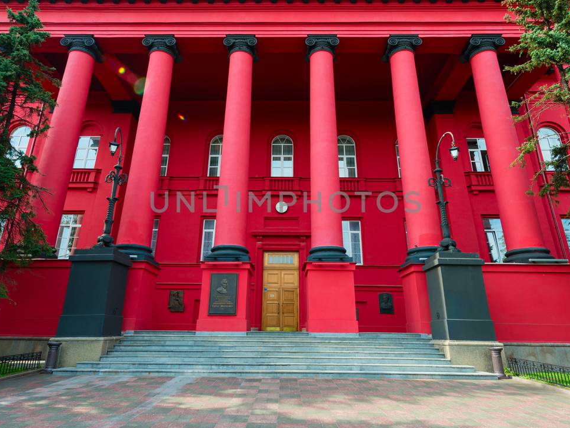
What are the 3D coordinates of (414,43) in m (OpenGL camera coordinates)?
(5.25, 6.94, -14.36)

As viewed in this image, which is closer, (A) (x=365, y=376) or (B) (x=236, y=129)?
(A) (x=365, y=376)

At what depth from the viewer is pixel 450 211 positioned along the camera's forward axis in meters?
16.7

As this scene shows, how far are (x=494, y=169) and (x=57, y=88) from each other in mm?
18747

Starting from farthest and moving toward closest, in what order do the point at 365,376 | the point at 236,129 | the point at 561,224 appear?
the point at 561,224 → the point at 236,129 → the point at 365,376

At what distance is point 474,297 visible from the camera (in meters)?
10.2

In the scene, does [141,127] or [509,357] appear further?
[141,127]

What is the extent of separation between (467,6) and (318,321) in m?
14.0

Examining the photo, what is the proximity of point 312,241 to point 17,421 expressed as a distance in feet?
28.6

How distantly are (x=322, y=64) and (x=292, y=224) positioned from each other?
23.8ft

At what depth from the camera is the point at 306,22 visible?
48.2ft

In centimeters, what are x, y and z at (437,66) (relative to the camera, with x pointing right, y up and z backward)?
(731, 710, -1703)

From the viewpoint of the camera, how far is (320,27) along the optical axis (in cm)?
1469

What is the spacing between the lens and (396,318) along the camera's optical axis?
15576 millimetres

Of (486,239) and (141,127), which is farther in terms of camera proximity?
(486,239)

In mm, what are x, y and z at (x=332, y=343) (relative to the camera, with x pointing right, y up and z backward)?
(1366, -3673, -10487)

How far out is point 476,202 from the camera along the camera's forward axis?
17.2 meters

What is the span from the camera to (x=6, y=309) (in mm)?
11406

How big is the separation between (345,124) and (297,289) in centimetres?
903

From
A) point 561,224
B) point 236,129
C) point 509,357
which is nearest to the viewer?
point 509,357

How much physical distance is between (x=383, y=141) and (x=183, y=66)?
1062cm

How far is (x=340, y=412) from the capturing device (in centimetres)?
584

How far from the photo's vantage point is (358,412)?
5841mm
